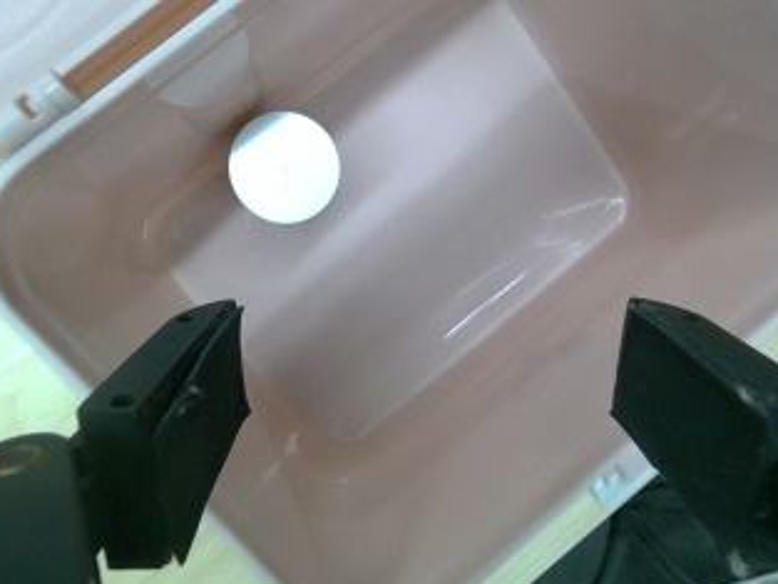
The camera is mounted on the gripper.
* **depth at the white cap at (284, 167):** 7.7 in
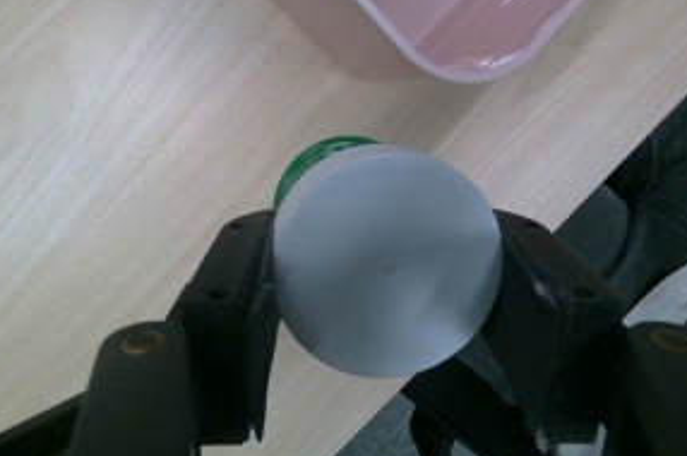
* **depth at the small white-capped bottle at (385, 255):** 3.5 in
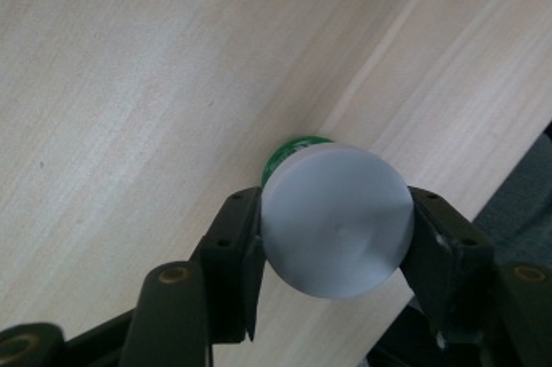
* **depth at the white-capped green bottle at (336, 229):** 3.5 in
